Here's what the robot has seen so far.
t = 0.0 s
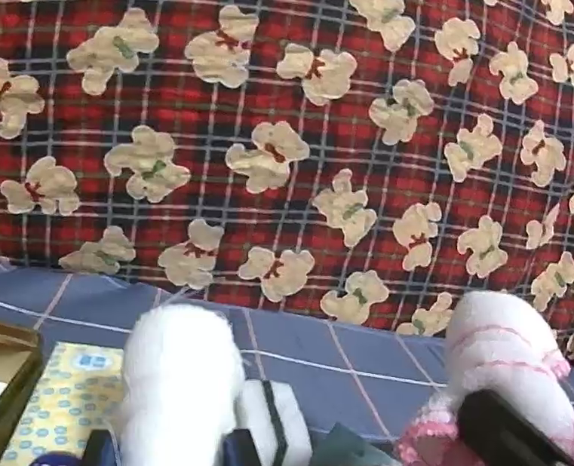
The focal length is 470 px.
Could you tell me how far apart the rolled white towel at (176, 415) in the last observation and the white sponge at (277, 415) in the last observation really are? ~0.10 m
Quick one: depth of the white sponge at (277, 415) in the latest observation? ~0.19 m
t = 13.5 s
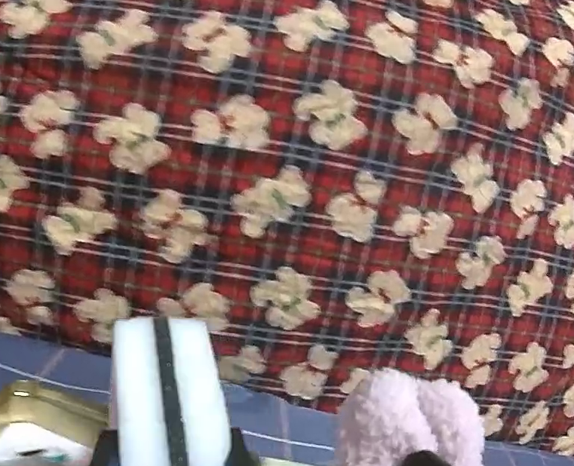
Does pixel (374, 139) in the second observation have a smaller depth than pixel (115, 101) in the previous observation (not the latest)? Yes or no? no
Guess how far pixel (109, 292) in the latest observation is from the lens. ~0.47 m
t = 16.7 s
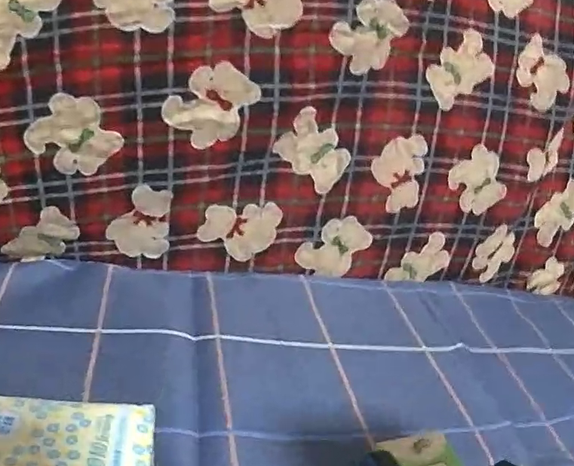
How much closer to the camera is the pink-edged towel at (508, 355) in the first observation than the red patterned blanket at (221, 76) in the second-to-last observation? 0.32 m
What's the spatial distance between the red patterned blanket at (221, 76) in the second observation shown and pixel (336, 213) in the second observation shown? ~0.19 m
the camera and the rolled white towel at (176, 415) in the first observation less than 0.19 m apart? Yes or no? yes
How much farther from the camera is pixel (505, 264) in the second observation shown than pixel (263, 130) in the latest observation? 0.18 m
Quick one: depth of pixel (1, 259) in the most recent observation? ~0.36 m
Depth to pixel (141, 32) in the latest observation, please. ~0.31 m
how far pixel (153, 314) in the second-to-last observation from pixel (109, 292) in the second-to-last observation ~0.05 m
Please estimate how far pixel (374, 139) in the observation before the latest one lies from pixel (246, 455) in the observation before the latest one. ~0.44 m
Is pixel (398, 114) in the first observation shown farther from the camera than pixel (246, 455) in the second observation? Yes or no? yes
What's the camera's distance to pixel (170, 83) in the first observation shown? ~0.38 m
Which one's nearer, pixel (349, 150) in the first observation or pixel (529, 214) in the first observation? pixel (349, 150) in the first observation
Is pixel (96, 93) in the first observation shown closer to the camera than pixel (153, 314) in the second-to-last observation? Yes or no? yes
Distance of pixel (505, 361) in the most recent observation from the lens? ~0.39 m
